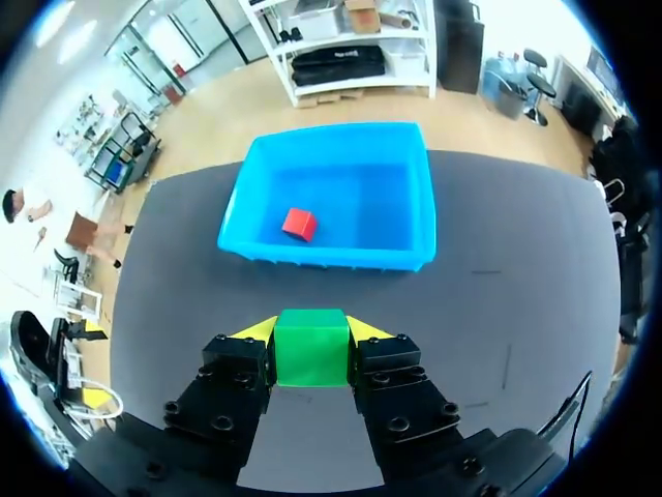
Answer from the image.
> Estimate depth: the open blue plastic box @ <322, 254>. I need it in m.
About 0.195 metres.
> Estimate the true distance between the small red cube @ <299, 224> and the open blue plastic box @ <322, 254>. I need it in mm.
About 74 millimetres.
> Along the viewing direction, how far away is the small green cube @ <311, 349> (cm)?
About 8.9 centimetres.
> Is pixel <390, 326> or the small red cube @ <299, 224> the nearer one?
Pixel <390, 326>.
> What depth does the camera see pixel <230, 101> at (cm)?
About 193.3 centimetres.
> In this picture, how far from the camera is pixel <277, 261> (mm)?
About 279 millimetres.
